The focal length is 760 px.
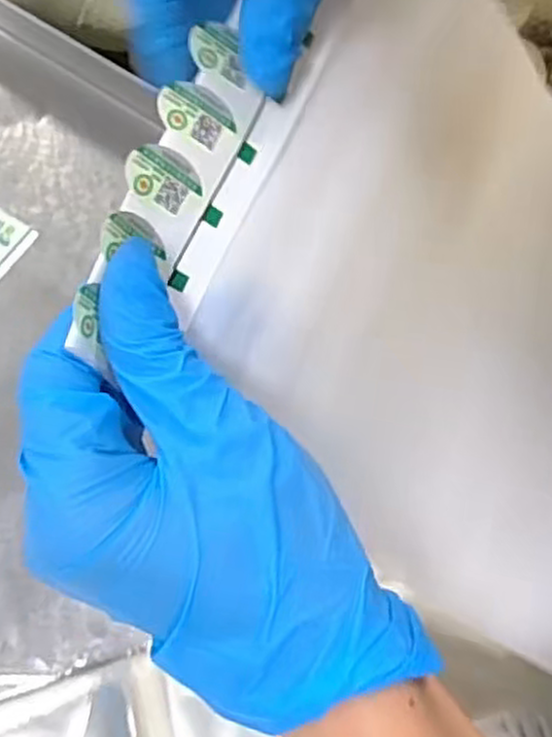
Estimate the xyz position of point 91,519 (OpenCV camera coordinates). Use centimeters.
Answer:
(-4.1, 3.2, 17.1)

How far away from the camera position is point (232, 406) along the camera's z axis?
0.189m

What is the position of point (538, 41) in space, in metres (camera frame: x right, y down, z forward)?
(0.298, -0.378, 0.852)

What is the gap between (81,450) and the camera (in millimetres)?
173

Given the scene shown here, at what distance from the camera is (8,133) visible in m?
0.433

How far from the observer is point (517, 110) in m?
0.311

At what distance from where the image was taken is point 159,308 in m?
0.190

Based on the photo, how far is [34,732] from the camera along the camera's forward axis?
317mm

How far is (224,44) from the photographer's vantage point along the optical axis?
0.208 metres

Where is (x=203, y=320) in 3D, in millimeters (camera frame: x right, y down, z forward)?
(-21, -15, 214)

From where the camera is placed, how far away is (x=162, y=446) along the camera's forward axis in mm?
183

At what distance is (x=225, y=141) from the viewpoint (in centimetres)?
21.0
